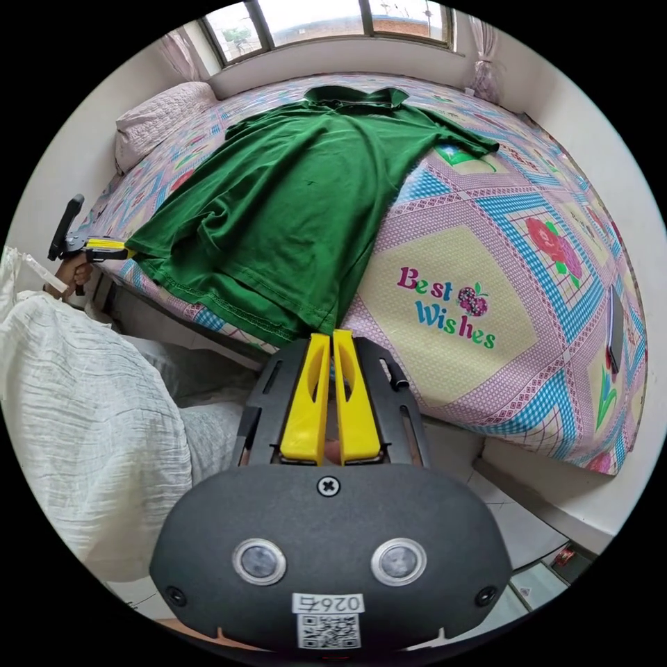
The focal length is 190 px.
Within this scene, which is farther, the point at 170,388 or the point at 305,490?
the point at 170,388

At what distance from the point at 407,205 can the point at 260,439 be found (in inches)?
13.11

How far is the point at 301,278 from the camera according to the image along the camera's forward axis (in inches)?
9.66

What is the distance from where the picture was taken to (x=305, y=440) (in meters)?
0.063

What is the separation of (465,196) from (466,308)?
0.217 metres

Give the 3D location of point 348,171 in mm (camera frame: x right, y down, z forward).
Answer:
(25, -284, 266)

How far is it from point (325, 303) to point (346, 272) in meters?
0.050

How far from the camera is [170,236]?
307 mm

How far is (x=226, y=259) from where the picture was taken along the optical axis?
0.870 feet

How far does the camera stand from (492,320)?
0.684 ft

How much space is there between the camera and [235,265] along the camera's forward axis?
0.262 metres

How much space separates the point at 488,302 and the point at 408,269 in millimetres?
121

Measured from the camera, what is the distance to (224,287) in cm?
25.6

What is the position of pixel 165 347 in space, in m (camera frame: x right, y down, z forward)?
(-0.355, 0.023, 0.318)

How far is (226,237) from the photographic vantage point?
264 millimetres

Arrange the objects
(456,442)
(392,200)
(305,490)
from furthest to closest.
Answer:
(456,442), (392,200), (305,490)

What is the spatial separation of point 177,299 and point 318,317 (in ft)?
0.903

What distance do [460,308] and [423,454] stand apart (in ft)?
0.731

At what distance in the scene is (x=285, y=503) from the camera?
0.131ft

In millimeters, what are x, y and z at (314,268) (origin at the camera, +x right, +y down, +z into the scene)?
(-26, -89, 244)

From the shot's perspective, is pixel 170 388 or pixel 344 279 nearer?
pixel 344 279

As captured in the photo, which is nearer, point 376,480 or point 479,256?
point 376,480

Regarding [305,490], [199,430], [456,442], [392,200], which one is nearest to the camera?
[305,490]
